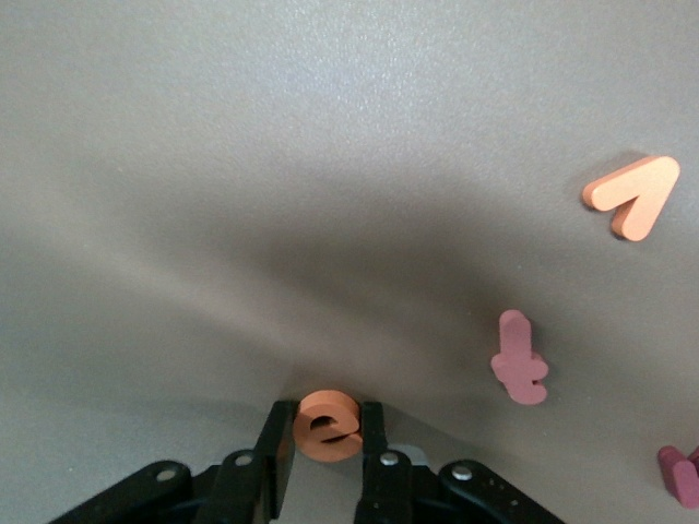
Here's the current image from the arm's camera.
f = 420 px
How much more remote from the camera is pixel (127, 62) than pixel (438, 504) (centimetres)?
about 2.1cm
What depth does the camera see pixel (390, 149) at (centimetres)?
about 13.0cm
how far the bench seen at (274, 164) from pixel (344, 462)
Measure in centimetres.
about 11.4cm
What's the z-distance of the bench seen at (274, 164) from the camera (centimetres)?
about 13.3cm
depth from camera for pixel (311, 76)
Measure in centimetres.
about 12.5cm
